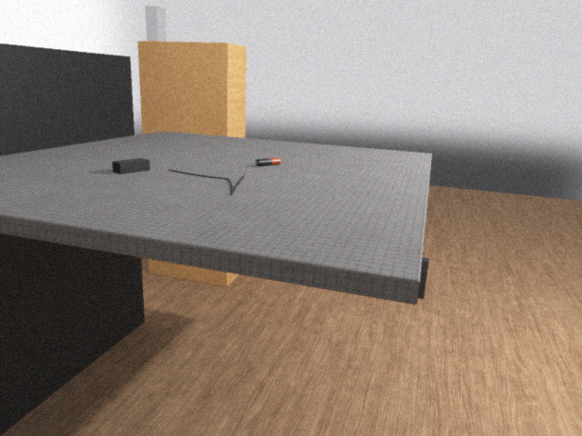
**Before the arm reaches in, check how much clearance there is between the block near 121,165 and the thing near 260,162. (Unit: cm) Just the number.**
25

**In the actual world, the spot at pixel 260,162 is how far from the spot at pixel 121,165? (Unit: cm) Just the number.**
32

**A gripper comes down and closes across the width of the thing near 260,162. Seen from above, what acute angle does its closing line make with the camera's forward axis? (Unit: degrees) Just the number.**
38

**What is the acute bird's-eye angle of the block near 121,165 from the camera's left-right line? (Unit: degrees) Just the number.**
51

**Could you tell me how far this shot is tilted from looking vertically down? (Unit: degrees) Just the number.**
73

